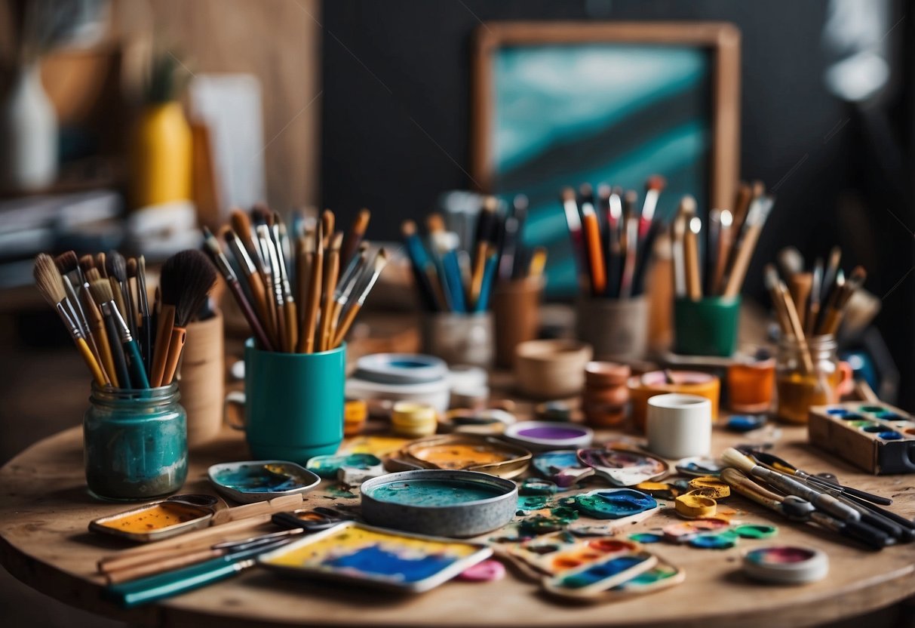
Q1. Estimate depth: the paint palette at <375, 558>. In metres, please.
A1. 1.138 metres or so.

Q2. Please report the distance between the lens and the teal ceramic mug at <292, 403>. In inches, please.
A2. I'd say 53.5 inches.

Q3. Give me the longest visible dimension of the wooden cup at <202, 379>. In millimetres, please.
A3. About 122 millimetres.

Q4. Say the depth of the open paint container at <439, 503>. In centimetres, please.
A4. Close to 123.3 centimetres.

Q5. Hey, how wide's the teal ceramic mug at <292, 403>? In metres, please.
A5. That'd be about 0.092 metres.

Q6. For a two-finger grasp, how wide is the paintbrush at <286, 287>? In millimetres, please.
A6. 8 millimetres wide.

